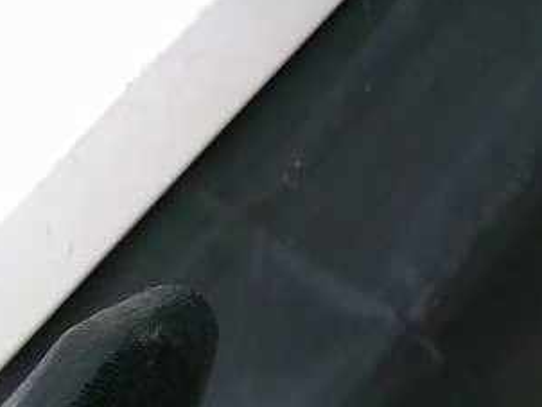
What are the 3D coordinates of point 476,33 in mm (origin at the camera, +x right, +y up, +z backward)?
(69, 58, -241)

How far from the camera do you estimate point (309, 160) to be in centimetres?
25.4

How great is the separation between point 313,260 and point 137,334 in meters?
0.153

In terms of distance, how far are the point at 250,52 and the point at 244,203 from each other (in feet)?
0.172

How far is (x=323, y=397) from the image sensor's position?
0.691ft

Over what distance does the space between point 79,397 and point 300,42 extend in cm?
21.3

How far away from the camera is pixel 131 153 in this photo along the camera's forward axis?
0.259 meters

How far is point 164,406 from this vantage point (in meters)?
0.082

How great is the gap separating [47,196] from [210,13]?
0.261 ft

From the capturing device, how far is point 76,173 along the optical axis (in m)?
0.253

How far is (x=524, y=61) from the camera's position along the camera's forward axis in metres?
0.227

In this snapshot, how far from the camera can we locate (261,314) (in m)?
0.235

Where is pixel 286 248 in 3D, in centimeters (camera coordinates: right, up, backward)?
(0.6, -1.5, -24.3)

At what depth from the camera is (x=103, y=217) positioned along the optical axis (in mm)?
267

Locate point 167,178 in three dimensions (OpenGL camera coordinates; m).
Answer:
(-0.036, 0.009, -0.272)

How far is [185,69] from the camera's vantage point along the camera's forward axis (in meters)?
0.253

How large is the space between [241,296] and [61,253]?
67 millimetres

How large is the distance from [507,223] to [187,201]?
0.384 feet
